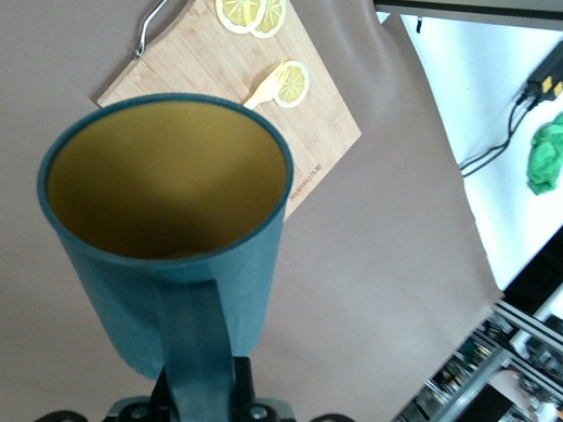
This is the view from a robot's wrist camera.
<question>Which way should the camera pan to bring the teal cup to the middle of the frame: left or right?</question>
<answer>Left.</answer>
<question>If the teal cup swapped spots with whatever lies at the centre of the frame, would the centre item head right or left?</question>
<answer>Left.</answer>
